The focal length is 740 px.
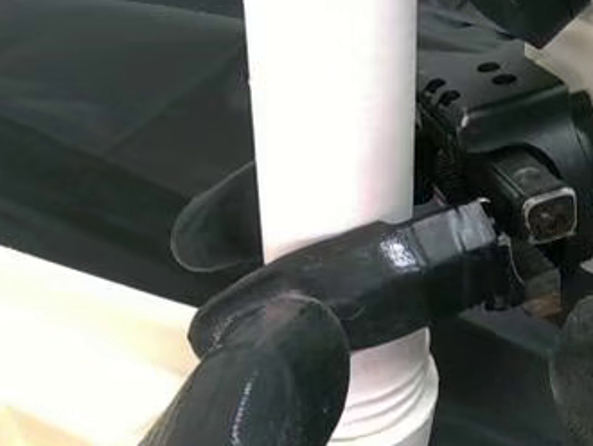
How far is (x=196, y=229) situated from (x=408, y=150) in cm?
6.8

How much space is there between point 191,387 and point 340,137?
0.323 feet

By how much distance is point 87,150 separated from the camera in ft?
1.23

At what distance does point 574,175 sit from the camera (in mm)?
170

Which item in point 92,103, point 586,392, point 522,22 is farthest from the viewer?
point 92,103

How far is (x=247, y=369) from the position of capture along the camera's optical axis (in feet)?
0.24

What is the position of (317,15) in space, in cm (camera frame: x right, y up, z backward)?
(0.5, 4.2, -15.6)

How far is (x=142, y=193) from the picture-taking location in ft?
1.14

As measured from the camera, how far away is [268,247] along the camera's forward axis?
182mm

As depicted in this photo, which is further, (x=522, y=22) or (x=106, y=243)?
(x=106, y=243)

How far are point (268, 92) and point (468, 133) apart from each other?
1.85 inches

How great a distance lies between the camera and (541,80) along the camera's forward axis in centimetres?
17.7

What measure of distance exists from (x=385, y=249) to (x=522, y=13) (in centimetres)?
5.7

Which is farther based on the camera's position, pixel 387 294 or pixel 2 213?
pixel 2 213

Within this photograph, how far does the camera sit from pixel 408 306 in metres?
0.16

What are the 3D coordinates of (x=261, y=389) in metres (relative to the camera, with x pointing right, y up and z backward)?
(-0.003, -0.017, -0.072)

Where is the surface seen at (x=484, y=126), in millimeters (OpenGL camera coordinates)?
(44, 22, -172)

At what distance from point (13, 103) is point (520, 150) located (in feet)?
1.02

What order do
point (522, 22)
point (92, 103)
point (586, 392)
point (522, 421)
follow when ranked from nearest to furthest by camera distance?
point (586, 392)
point (522, 22)
point (522, 421)
point (92, 103)

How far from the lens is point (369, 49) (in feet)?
0.52

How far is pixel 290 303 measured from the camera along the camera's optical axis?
3.84 inches

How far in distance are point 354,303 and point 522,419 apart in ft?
0.44

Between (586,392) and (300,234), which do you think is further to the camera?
(300,234)
